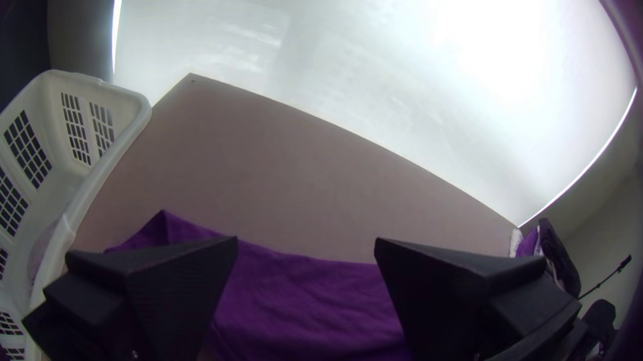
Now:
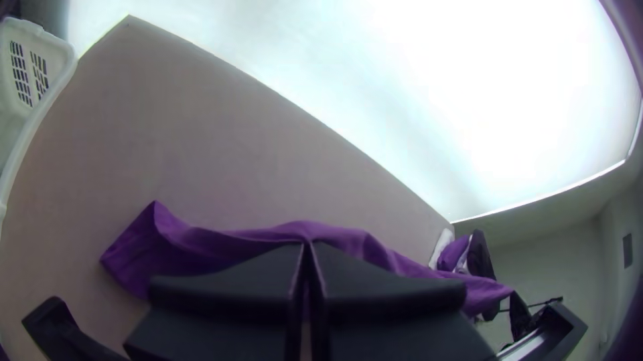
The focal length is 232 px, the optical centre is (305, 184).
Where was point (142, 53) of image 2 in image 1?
[217, 101]
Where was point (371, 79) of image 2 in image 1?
[416, 102]
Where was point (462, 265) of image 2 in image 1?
[538, 253]
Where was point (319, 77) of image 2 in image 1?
[372, 112]
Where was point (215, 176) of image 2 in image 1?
[315, 198]
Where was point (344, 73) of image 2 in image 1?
[393, 102]
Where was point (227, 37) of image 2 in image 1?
[283, 89]
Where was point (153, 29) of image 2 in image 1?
[220, 82]
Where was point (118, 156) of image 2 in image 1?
[217, 184]
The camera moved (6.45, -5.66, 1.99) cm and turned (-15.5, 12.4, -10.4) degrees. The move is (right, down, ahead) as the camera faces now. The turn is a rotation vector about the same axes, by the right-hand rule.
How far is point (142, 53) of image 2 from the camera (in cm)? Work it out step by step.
Same point in image 1: (217, 101)
Lens distortion: too large to triangulate
Depth by eye ~ 23.6 cm
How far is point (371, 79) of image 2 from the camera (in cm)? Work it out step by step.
Same point in image 1: (416, 102)
Lens distortion: too large to triangulate
Depth by eye ~ 46.2 cm
